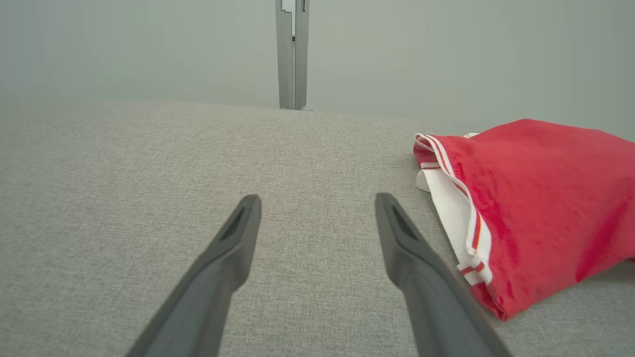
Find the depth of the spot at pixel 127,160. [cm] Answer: Approximately 29.1 centimeters.
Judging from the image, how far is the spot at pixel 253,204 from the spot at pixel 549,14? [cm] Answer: Approximately 83.1 centimeters.
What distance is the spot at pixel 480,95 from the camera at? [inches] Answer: Approximately 29.0 inches.
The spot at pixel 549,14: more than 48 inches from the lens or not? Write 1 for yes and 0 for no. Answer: 0
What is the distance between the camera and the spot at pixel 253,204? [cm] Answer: Approximately 9.8 centimeters.
